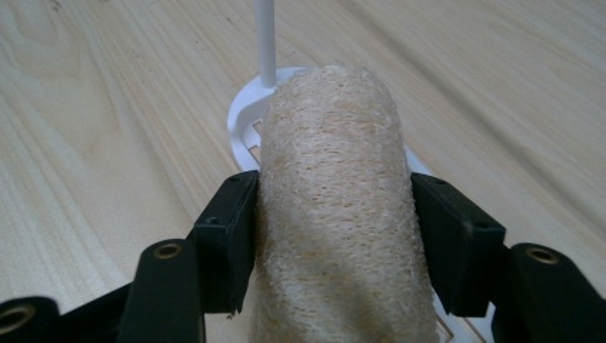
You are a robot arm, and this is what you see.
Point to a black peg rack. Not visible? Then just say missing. missing
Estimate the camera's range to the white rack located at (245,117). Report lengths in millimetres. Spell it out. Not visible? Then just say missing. one hundred fifty-three millimetres
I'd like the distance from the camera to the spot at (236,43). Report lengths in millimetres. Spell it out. one hundred eighty-eight millimetres
